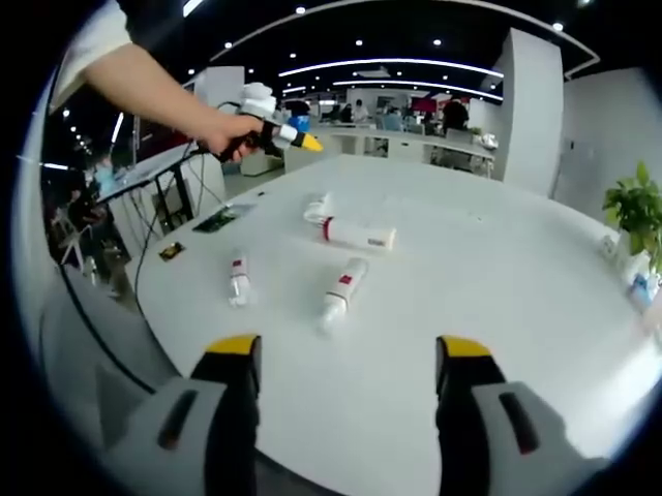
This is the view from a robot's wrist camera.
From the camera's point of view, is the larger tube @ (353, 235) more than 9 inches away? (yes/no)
Yes
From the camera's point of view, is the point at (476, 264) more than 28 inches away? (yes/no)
No
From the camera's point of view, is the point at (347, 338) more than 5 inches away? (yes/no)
Yes
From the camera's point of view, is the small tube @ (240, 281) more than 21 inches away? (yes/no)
No
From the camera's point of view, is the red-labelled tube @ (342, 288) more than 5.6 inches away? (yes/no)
Yes
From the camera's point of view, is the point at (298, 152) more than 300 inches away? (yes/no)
No
